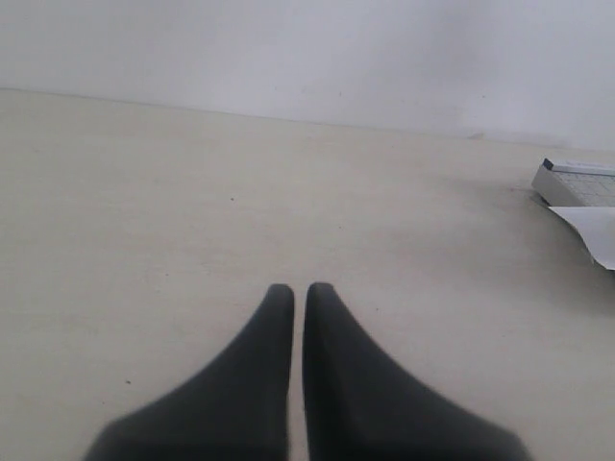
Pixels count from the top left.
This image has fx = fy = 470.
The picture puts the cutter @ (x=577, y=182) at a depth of 0.553 metres.
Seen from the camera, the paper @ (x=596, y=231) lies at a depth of 0.459 metres.
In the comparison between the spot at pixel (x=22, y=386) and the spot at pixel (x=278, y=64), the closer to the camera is the spot at pixel (x=22, y=386).
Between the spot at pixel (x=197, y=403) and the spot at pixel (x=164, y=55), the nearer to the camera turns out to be the spot at pixel (x=197, y=403).
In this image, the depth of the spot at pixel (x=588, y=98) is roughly 0.693 metres.
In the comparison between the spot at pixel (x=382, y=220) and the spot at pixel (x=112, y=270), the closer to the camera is the spot at pixel (x=112, y=270).
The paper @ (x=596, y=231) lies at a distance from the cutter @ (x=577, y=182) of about 0.113 metres.
